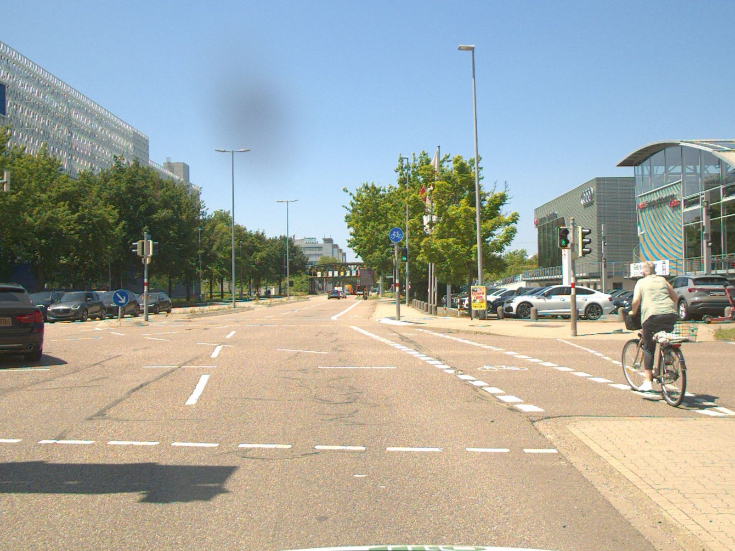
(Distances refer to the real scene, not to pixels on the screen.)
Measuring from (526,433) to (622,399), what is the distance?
8.70 ft

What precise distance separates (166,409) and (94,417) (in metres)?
0.84

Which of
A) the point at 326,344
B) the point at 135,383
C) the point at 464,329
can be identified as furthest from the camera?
the point at 464,329

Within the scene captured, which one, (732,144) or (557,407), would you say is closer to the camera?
(557,407)

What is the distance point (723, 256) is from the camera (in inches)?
1709

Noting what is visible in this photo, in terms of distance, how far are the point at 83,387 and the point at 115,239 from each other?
197ft

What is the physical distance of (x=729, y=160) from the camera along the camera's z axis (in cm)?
4302

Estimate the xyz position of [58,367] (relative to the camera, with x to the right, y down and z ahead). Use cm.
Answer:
(-556, 157, 1352)

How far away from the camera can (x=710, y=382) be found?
11026 mm

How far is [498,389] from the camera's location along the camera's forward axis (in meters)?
10.4

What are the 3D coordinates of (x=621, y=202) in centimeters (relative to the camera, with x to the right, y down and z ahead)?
(2535, -693, 7328)

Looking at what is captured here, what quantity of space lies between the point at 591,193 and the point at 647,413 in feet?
228

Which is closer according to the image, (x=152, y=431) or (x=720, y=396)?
(x=152, y=431)

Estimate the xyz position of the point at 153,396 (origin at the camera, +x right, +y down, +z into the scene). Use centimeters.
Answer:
(-282, 151, 986)

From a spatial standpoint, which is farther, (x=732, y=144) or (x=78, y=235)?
(x=78, y=235)

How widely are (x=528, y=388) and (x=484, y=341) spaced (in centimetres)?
828

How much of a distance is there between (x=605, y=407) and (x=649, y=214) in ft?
177

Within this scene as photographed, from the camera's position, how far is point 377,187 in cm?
6423

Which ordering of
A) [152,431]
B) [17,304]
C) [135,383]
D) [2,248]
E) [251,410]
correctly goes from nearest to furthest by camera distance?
[152,431]
[251,410]
[135,383]
[17,304]
[2,248]

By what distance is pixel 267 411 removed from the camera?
8.67m

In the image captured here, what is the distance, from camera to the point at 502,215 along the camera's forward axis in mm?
32925

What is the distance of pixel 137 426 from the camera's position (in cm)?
783

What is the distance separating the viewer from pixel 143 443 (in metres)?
6.93
